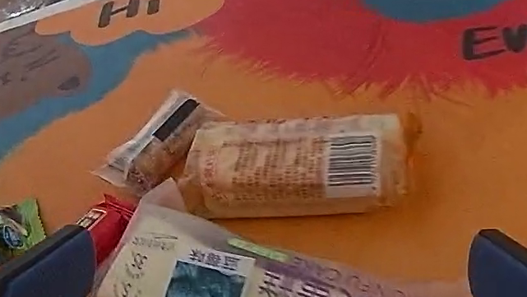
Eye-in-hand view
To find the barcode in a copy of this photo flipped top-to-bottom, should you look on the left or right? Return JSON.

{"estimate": "right"}

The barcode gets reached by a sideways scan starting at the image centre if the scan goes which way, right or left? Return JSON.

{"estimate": "right"}

